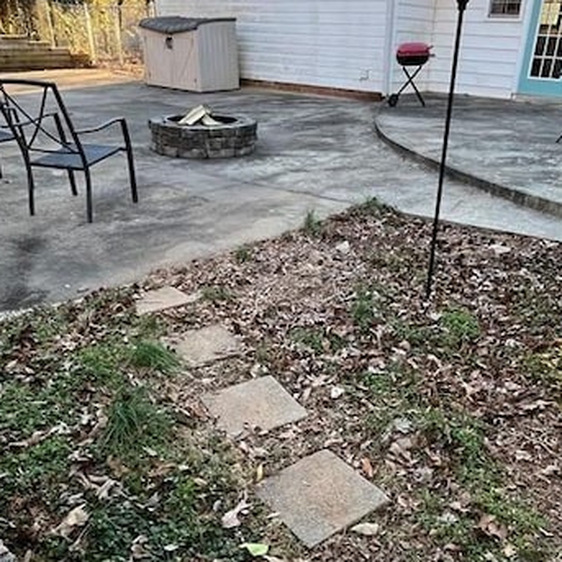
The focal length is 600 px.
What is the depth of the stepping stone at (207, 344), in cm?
302.9
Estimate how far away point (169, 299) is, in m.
3.416
